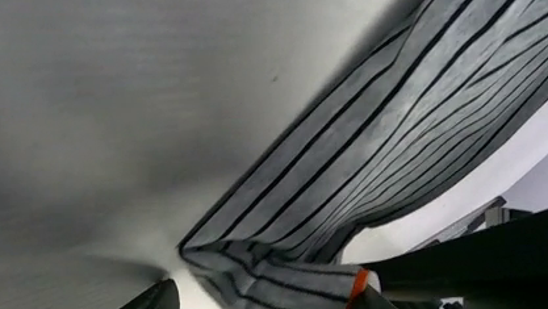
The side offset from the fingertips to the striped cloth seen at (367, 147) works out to 25 mm to the right.
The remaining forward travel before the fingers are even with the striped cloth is 11 mm.
